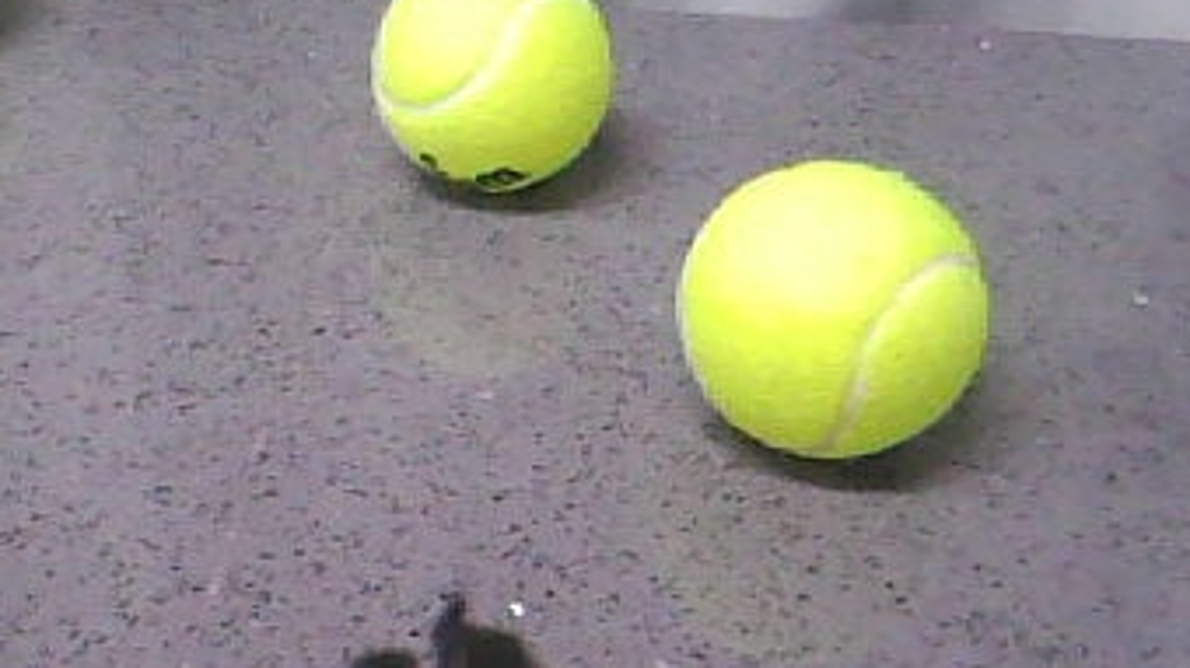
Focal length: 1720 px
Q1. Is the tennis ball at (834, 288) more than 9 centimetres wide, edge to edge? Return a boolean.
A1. False

